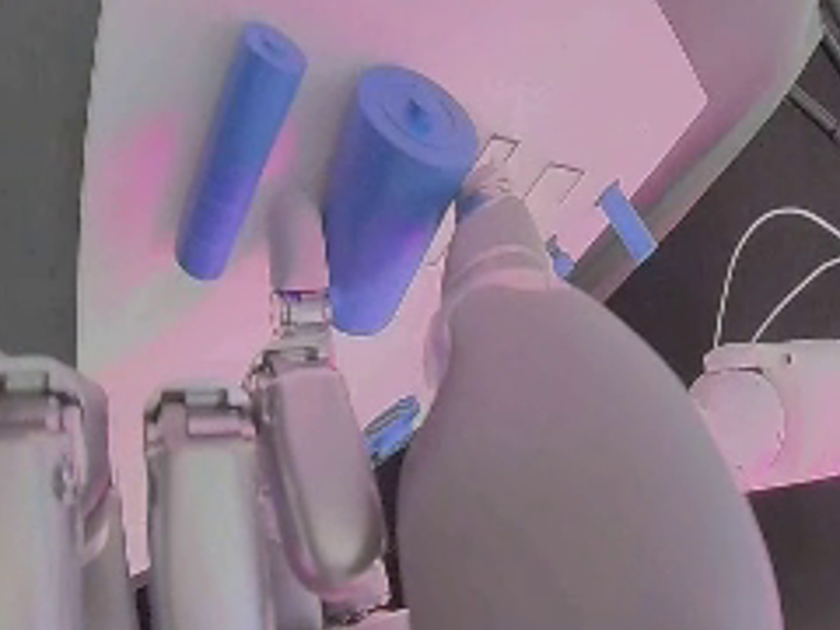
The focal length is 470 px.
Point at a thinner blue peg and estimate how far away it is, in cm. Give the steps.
Position in the image: (236, 148)
Opposite edges: (197, 278), (279, 32)
Size in pixels = sqrt((279 - 197)^2 + (278 - 32)^2) = 259 px
True size: about 4.9 cm
Distance from the camera = focal length * true size / size in pixels = 470 * 4.9 / 259 = 8.9 cm
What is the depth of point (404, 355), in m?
0.293
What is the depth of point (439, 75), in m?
0.127
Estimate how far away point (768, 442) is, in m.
0.341
